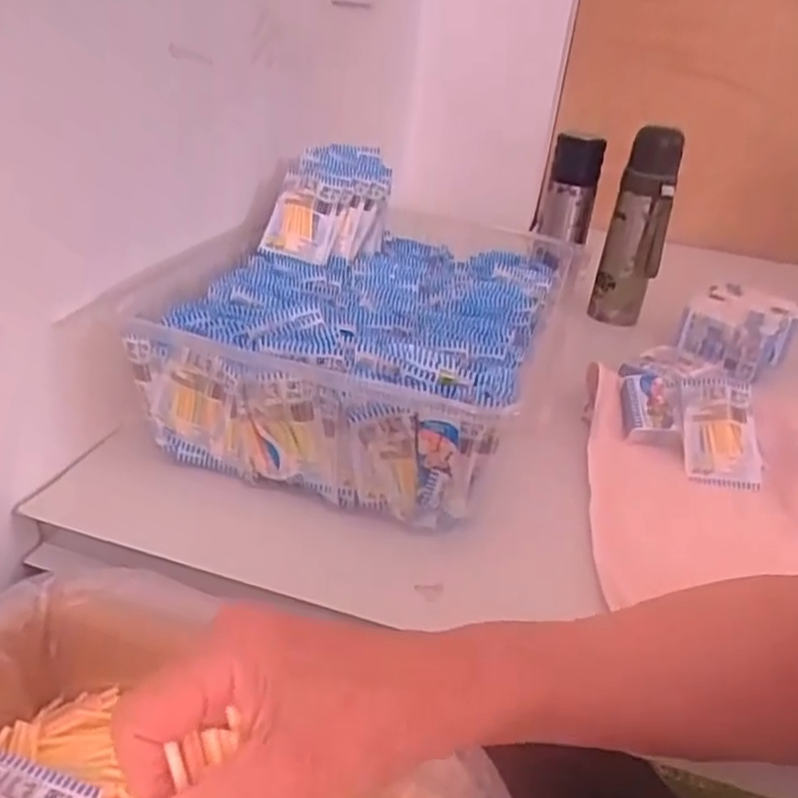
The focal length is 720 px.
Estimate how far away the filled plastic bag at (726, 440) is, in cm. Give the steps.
Endpoints: (721, 377), (721, 485)
True size ~ 9.9 cm
Size in pixels = 485 - 377 = 108 px
Distance from the camera = focal length * true size / size in pixels = 720 * 9.9 / 108 = 66.0 cm
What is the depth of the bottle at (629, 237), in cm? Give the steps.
Endpoints: (666, 125), (614, 323)
True size ~ 26.4 cm
Size in pixels = sqrt((666 - 614)**2 + (323 - 125)**2) = 205 px
Distance from the camera = focal length * true size / size in pixels = 720 * 26.4 / 205 = 92.7 cm
